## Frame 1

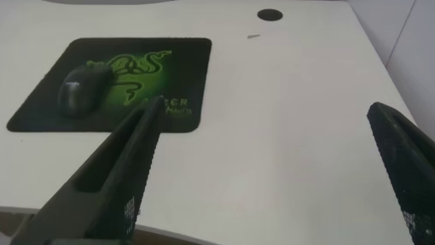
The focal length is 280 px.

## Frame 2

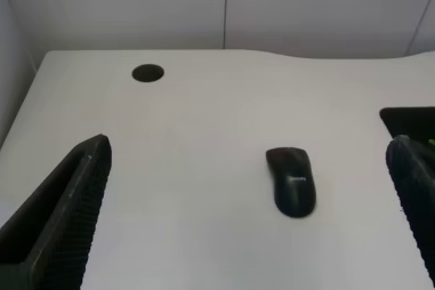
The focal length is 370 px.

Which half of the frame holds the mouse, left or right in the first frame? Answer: left
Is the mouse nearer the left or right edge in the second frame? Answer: right
